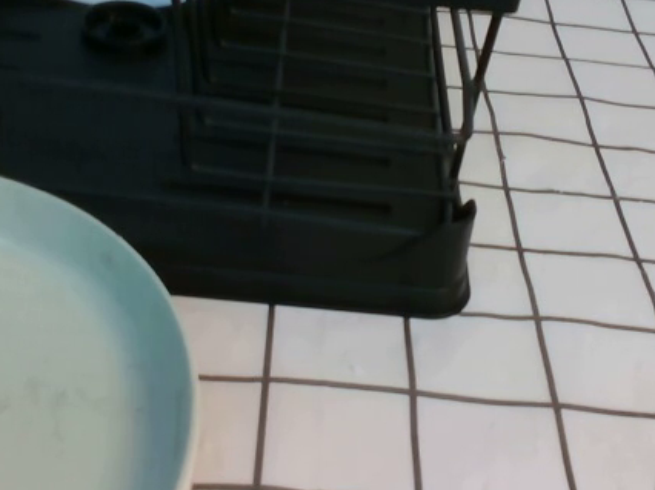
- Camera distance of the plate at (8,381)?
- 28.7 cm.
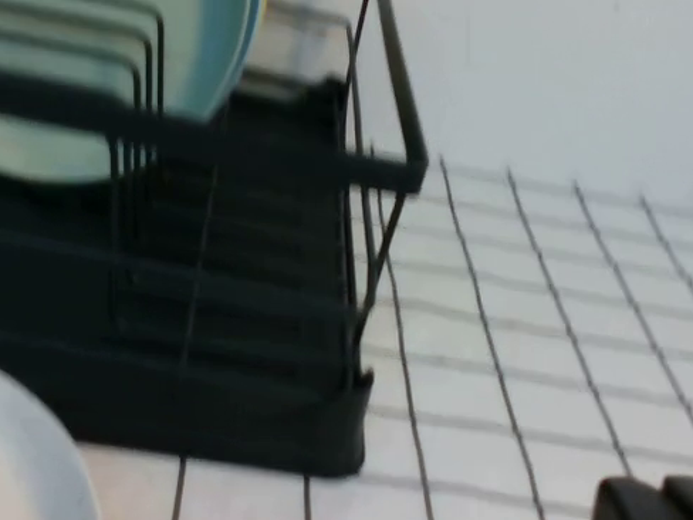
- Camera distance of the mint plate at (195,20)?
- 45.3 cm.
